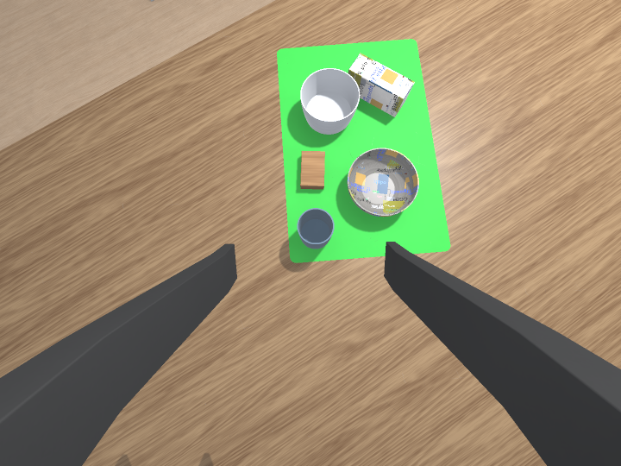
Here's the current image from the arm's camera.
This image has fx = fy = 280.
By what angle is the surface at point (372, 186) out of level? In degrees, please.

roughly 0°

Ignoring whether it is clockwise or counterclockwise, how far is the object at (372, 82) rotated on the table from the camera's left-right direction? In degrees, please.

roughly 32°

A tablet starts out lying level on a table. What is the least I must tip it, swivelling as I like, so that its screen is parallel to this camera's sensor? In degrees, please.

roughly 10°

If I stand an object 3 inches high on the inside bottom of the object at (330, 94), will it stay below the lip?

no

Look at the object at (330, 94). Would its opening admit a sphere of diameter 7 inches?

no

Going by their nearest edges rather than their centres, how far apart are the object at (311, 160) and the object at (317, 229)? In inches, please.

roughly 2 inches

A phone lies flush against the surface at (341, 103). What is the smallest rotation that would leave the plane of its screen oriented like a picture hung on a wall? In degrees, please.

roughly 89°

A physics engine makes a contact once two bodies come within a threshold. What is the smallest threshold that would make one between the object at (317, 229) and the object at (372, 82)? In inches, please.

roughly 9 inches

